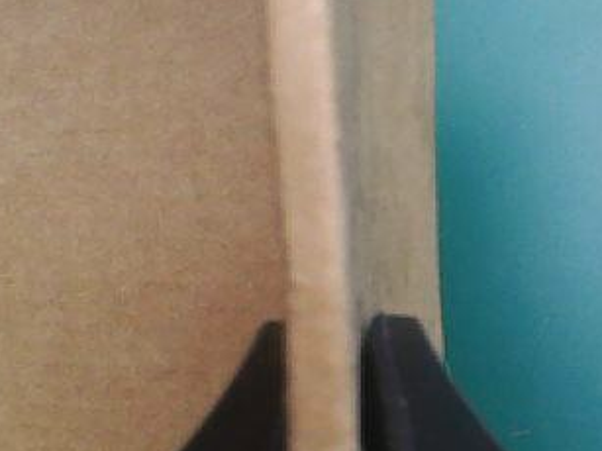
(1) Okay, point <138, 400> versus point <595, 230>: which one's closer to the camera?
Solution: point <138, 400>
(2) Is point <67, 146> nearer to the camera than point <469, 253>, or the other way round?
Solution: point <67, 146>
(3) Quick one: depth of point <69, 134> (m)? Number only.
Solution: 0.179
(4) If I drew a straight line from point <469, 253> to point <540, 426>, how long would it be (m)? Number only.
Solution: 0.058
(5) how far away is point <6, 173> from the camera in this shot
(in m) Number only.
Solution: 0.182
